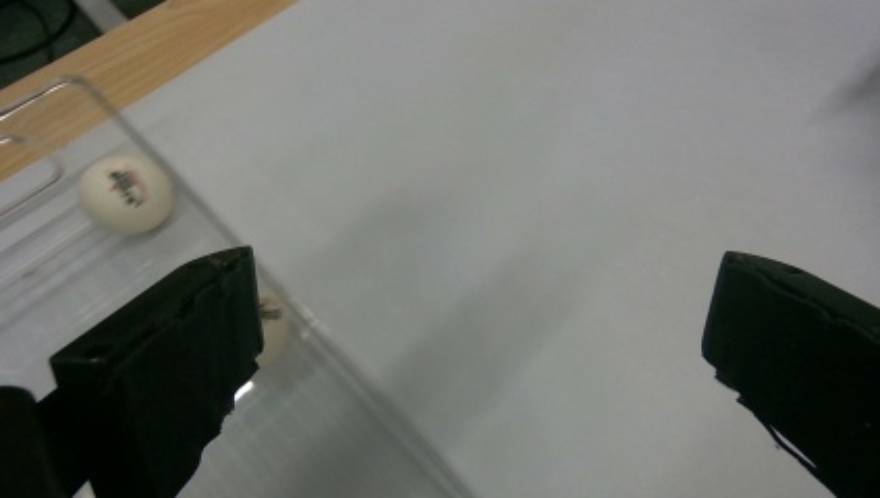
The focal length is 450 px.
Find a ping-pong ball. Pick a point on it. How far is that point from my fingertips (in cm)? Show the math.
Where the fingertips would meet: at (478, 279), depth ≈ 11.4 cm
Ping-pong ball: at (127, 189), depth ≈ 21.5 cm
Forward = object depth − fingertip depth = 21.5 − 11.4 = 10.1 cm
Right of the fingertips ≈ -16.0 cm
Down from the fingertips ≈ -3.6 cm
Total distance = √(forward² + right² + down²) = √(10.1² + (-16.0)² + (-3.6)²) = 19.3 cm
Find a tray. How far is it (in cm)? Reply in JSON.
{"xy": [316, 440], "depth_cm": 20.8}
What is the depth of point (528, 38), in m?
0.31
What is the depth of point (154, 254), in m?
0.24
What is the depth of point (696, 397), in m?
0.22
